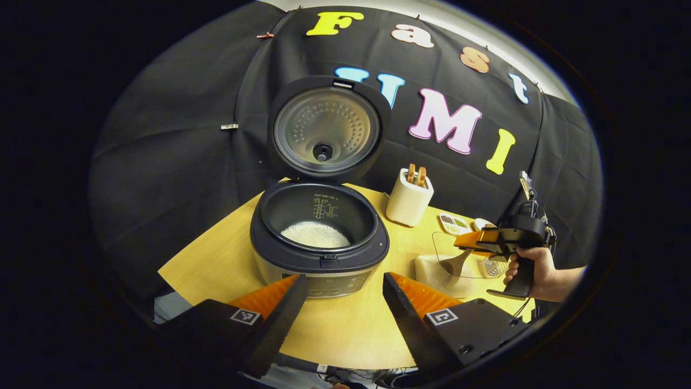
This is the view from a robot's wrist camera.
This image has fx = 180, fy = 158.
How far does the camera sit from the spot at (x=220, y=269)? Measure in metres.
Somewhere near 0.26 metres.
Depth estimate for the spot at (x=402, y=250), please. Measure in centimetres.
Around 46 centimetres.
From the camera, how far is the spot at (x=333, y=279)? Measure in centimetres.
Looks like 21 centimetres.
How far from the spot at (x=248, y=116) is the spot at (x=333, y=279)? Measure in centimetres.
roughly 94 centimetres
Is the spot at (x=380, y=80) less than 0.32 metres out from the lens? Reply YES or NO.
NO.
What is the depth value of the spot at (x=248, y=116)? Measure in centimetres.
About 71 centimetres from the camera.
